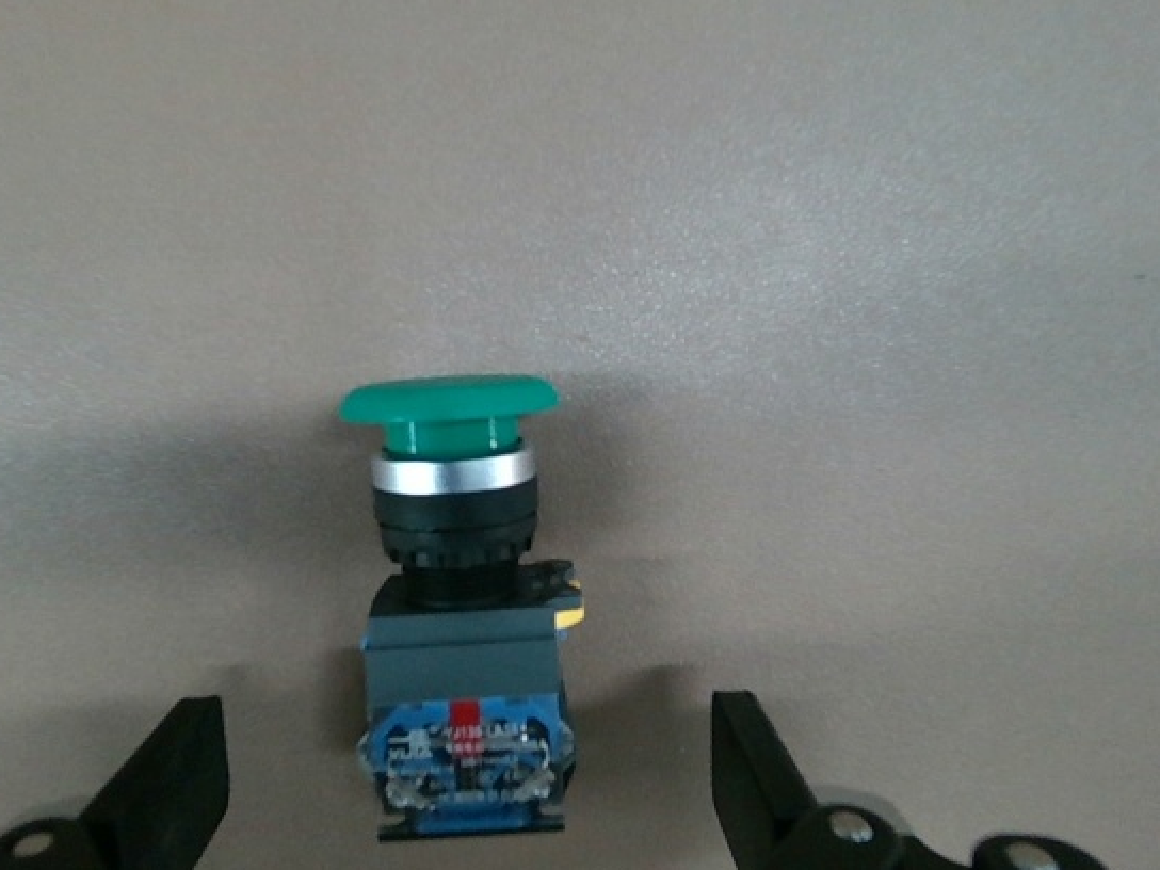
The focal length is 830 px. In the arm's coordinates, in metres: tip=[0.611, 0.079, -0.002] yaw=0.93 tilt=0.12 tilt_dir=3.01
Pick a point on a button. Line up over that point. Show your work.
Button: at (453, 598)
Where the gripper would land: (468, 708)
Error right in the image ~ 0.000 m
Error up in the image ~ 0.028 m
Image right, in the arm's axes = (cos(yaw), sin(yaw)) = (cos(0.93), sin(0.93)) = (0.598, 0.802)
Image up, in the arm's axes = (-sin(yaw), cos(yaw)) = (-0.802, 0.598)
Move = error right * image right + error up * image up = 0.000 * (0.598, 0.802) + 0.028 * (-0.802, 0.598) = (-0.022, 0.017) m
New position = tip + move = (0.611, 0.079) + (-0.022, 0.017) = (0.589, 0.096) m
Distance to move = sqrt((-0.022)**2 + 0.017**2) = 0.028 m
Lined up already (within 0.02 m)? 0.028 >= 0.02, so no
